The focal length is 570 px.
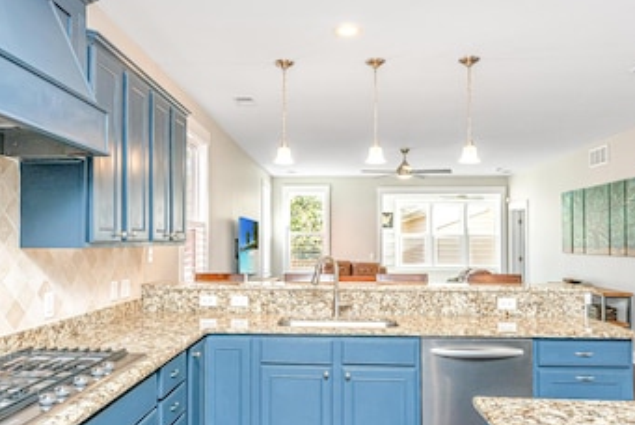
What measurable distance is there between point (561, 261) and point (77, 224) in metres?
8.29

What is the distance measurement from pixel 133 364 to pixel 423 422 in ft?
5.70

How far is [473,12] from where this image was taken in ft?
11.2

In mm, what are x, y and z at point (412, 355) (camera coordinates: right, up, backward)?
(499, -777, -3118)

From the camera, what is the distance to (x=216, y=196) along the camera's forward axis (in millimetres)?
5994

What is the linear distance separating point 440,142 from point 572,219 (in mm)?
2442

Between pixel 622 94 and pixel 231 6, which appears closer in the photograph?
pixel 231 6

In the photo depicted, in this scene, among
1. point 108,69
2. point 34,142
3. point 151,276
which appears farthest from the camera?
point 151,276

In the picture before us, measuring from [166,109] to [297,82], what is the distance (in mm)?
1631

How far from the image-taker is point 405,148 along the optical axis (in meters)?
7.94

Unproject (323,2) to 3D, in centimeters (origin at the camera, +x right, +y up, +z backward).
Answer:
(1, 110, -316)

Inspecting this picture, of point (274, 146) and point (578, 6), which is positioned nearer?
point (578, 6)

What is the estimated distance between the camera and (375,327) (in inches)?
132

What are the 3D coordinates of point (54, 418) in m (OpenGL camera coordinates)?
(-0.70, -0.54, -1.40)

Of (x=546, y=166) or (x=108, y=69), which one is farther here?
(x=546, y=166)

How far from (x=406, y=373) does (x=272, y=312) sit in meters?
1.04

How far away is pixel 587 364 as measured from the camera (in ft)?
10.3

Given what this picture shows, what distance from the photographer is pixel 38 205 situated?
7.50 ft

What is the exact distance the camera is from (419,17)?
11.3ft

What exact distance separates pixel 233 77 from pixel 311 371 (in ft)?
8.09

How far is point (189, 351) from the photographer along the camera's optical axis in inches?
109

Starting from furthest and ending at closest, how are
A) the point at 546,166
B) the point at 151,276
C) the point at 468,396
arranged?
the point at 546,166 > the point at 151,276 > the point at 468,396

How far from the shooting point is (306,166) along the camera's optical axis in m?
9.72
